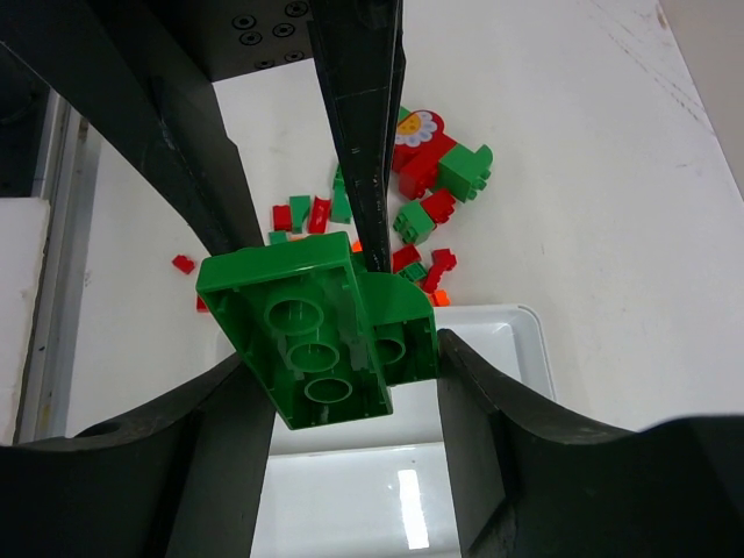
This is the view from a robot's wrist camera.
**Moving at the same steady speed straight from the camera, which could the gripper reach last, the green lego located at column 329, row 331 or the small green square brick located at column 298, row 202?**
the small green square brick

**A caption banner slides in from one edge of the photo. From which edge, top or bottom, must it come to cover the green lego located at column 329, row 331 before the small green square brick located at column 298, row 202?**
bottom

**Ranked by vertical place in the image, with rank 1 nearest the top edge, which of the small green square brick located at column 298, row 202 or the green lego located at column 329, row 331 has the lower-numbered rank?**
the small green square brick

**If a sonar at the camera pinged, whose echo would come back last, the small green square brick located at column 298, row 202 or the green lego located at column 329, row 331?**
the small green square brick

